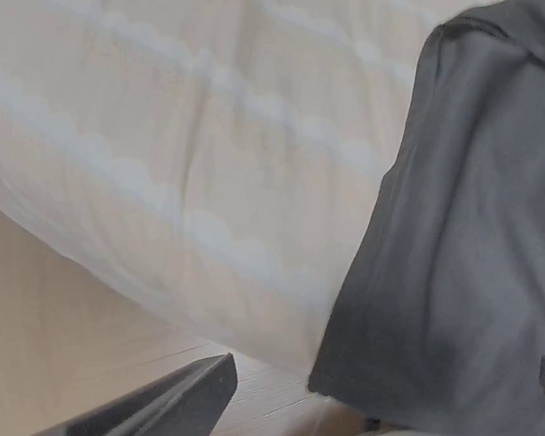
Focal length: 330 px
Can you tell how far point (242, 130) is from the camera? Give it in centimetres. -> Roughly 17.8 centimetres.
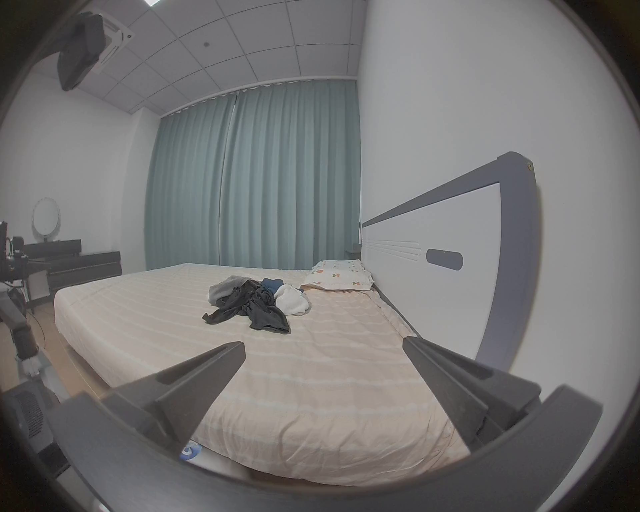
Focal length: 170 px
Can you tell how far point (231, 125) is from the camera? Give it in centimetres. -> Roughly 181.2 centimetres.
